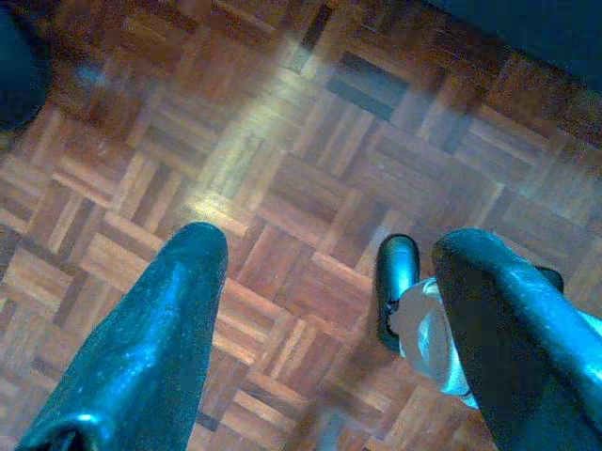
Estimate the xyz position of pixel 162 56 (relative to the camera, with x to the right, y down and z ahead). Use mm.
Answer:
(-256, -304, 683)

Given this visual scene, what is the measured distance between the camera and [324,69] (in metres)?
0.658

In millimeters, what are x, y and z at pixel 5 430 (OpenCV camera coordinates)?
(-605, 419, 766)

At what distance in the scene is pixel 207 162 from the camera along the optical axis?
0.687 m

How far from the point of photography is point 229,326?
700 mm

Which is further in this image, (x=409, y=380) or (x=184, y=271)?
(x=409, y=380)

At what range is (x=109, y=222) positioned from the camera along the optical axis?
2.329ft

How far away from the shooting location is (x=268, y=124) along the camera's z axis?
2.209 ft

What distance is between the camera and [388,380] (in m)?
0.680

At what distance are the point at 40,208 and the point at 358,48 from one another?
0.662m

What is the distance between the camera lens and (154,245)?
704 mm

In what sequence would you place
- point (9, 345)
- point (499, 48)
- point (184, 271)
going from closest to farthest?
1. point (184, 271)
2. point (499, 48)
3. point (9, 345)

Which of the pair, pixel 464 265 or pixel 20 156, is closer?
pixel 464 265

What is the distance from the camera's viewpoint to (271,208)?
681mm

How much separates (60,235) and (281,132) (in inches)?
18.40

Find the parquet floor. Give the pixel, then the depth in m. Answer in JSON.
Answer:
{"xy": [283, 141], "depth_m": 0.672}

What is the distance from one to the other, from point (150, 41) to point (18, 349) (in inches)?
25.66

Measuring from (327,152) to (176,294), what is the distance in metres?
0.620
